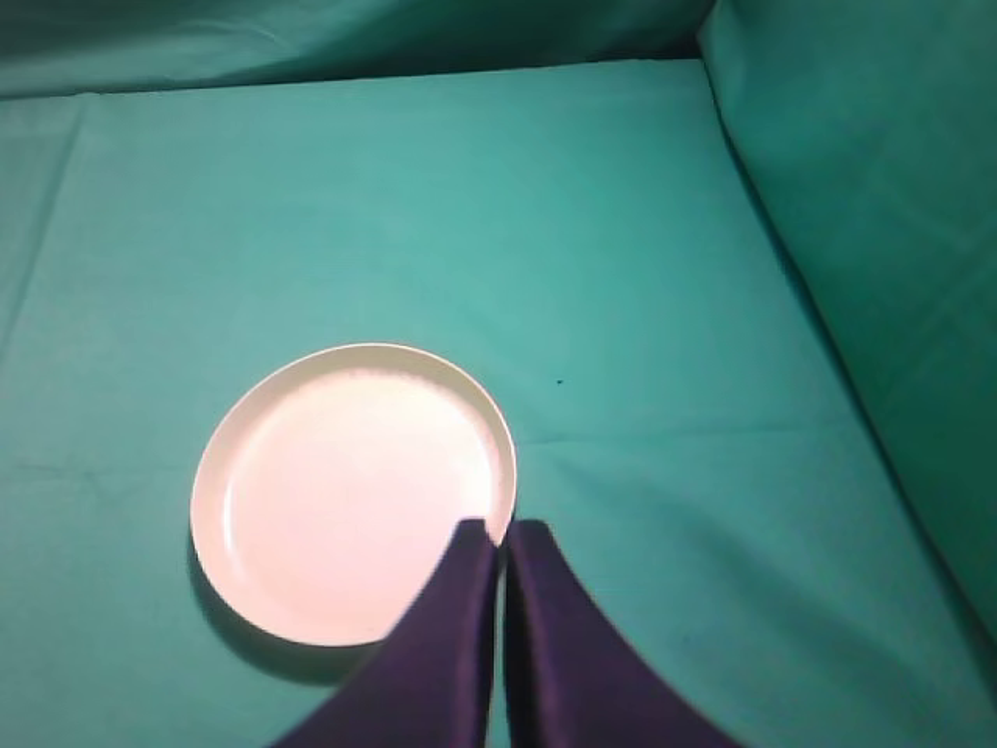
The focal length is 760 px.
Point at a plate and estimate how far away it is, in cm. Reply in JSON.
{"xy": [345, 491], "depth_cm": 46.5}
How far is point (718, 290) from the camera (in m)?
0.53
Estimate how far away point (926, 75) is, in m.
0.38
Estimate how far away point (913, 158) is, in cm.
40.0
